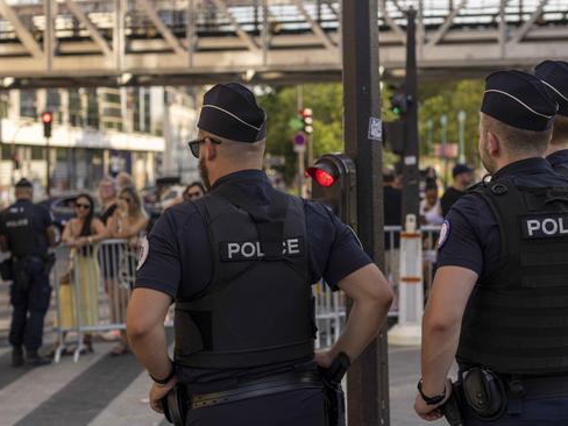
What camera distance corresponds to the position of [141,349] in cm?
310

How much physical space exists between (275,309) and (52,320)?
26.9 feet

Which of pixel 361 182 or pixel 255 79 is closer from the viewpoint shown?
pixel 361 182

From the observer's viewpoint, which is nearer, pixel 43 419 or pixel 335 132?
pixel 43 419

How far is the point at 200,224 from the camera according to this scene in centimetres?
311

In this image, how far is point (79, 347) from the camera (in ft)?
31.3

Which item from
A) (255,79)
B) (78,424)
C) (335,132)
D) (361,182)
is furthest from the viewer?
(335,132)

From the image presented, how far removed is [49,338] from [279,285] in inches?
321

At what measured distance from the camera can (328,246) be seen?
328 cm

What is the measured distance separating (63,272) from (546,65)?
24.0 ft

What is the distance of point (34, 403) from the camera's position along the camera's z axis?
7.64 meters

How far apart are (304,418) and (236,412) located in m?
0.24

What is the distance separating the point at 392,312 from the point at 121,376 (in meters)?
3.40

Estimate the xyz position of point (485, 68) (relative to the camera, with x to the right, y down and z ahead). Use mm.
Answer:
(6316, -4534, 29255)

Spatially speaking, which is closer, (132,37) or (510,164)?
(510,164)

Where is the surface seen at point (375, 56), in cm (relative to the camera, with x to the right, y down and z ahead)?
(51, -87, 521)

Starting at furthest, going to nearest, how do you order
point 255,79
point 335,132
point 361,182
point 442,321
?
point 335,132 → point 255,79 → point 361,182 → point 442,321

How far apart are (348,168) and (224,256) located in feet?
6.42

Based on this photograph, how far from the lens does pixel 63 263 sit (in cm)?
1032

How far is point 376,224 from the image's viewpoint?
16.6 ft

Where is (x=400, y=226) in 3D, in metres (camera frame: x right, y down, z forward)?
(1.37, 0.16, 10.97)

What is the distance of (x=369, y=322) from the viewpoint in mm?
3315

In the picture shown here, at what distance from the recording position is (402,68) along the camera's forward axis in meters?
28.1
